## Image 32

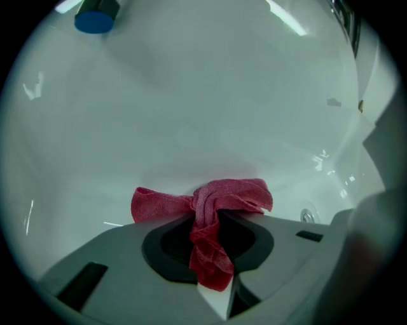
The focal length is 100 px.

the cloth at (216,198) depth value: 3.8 inches
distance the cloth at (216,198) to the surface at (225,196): 0.4 inches
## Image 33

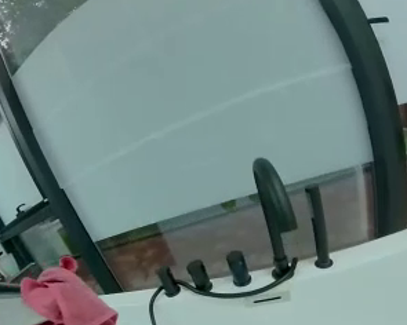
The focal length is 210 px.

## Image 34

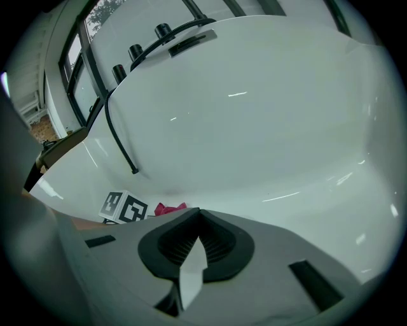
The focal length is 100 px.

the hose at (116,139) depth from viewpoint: 9.8 inches
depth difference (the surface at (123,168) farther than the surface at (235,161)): 4.9 inches
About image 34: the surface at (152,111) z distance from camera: 8.1 inches
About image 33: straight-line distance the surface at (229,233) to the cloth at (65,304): 36.9 inches
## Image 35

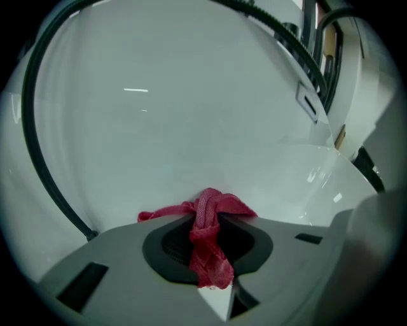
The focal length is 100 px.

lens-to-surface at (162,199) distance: 4.0 inches
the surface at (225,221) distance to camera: 3.0 inches
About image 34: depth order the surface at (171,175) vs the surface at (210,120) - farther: The surface at (171,175)
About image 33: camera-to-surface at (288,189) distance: 35.3 inches
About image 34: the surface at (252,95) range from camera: 5.8 inches
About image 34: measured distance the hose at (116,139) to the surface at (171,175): 8.6 inches
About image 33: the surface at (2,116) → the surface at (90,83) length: 30.0 inches
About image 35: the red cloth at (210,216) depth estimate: 3.4 inches
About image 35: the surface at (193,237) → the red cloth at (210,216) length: 1.0 inches
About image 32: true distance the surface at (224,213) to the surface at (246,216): 0.8 inches
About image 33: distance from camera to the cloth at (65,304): 4.9 inches
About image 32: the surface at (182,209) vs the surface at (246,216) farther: The surface at (182,209)
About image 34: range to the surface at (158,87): 6.9 inches
